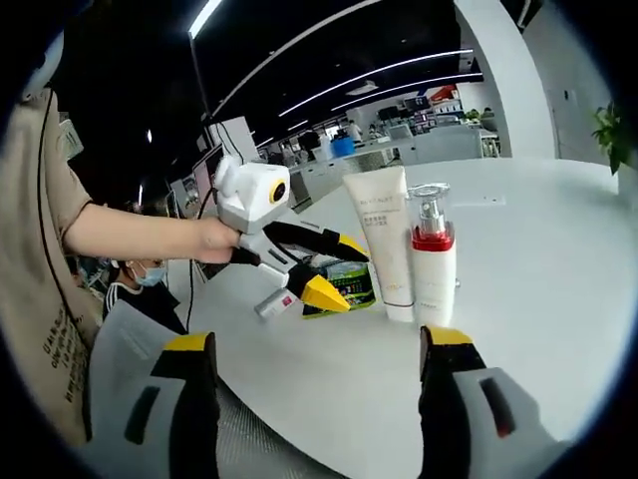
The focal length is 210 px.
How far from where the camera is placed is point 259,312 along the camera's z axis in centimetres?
31.5

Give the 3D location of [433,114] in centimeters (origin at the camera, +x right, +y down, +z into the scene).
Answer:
(265.1, -284.8, 365.1)

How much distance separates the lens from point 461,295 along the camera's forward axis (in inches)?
8.85

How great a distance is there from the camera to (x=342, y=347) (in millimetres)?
234

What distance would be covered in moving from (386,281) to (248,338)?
23.5cm

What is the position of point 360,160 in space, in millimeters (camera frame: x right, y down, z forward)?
(645, -1178, 2961)

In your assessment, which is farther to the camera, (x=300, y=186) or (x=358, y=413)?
(x=300, y=186)

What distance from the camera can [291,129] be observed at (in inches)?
204.25

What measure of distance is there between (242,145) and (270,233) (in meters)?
4.81

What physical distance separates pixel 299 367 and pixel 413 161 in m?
2.33

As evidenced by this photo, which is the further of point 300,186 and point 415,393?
point 300,186

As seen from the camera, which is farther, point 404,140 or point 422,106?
point 422,106

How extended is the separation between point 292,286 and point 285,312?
161 millimetres

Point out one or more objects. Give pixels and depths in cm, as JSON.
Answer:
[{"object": "white tube", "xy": [384, 239], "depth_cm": 19.4}, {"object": "green packet", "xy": [349, 284], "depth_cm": 33.8}]

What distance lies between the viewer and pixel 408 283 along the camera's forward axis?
0.669 ft

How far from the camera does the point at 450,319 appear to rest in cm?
19.6

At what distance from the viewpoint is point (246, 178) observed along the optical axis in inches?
7.71

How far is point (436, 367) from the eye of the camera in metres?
0.06
